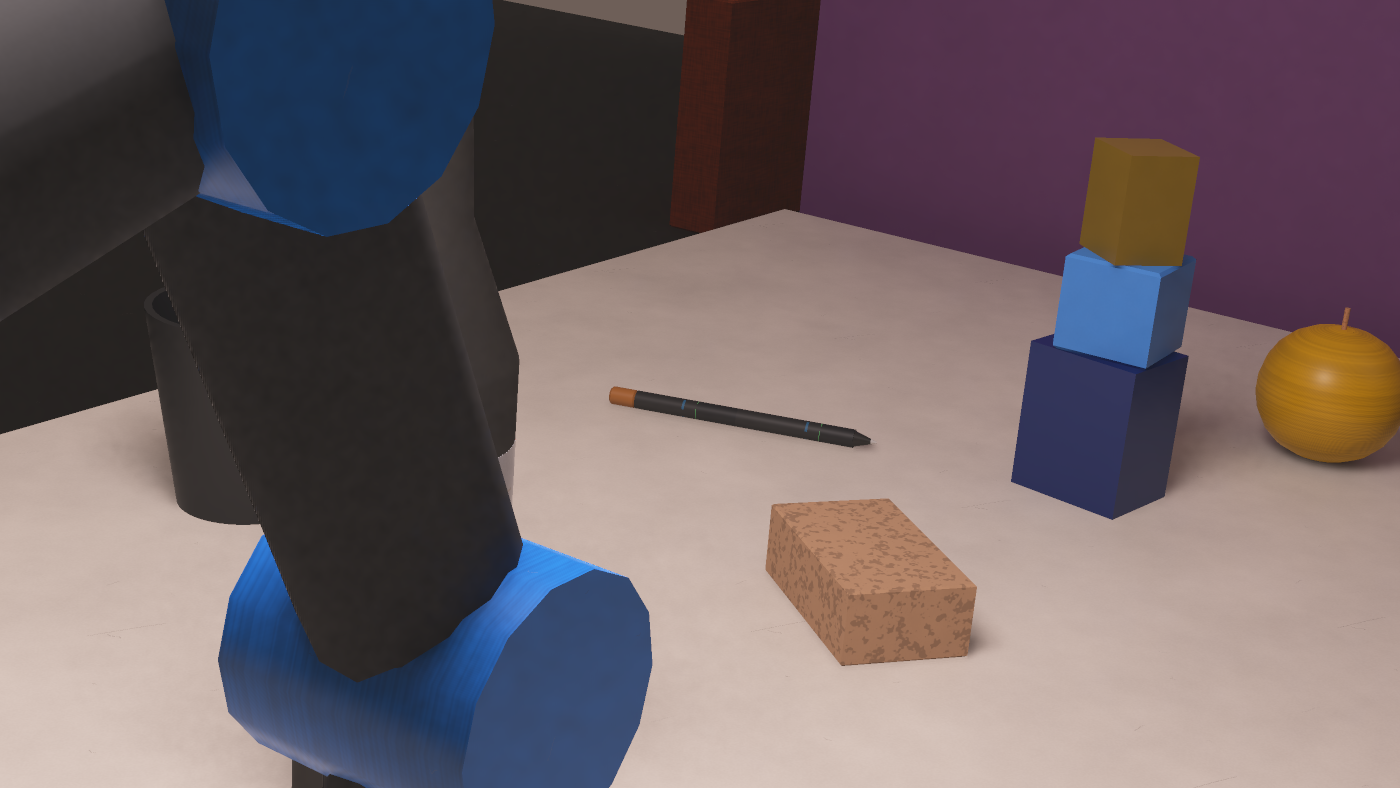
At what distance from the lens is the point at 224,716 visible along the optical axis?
0.617 m

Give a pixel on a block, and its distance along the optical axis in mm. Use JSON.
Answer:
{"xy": [1139, 201], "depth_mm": 800}

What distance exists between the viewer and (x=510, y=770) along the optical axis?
1.239 ft

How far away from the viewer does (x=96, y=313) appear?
3.128 metres

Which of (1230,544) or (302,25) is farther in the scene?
(1230,544)

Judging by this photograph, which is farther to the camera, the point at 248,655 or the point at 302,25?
the point at 248,655

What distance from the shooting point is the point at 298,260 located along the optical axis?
31.5 cm

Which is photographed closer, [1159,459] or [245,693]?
[245,693]

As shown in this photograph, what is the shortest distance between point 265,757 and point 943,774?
0.210 m

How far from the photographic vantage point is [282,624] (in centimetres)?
38.8

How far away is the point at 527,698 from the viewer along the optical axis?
0.376 m

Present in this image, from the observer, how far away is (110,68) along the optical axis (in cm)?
26.4

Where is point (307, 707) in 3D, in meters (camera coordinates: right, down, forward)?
(-0.077, 0.062, 0.386)

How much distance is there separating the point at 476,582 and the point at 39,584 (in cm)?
37.7

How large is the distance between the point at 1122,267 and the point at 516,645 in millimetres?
498

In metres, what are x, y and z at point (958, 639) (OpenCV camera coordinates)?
(0.091, 0.087, 0.694)

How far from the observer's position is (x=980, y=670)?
689 millimetres

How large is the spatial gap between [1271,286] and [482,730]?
894 millimetres
